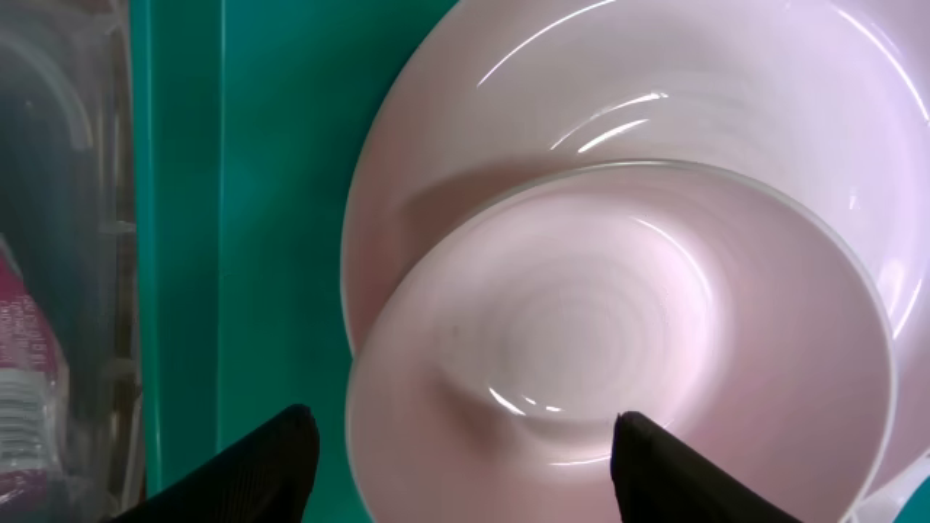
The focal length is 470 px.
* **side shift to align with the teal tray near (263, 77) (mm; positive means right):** -56
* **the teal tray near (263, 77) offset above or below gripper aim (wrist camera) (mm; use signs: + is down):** -61
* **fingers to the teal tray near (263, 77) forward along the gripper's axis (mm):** 69
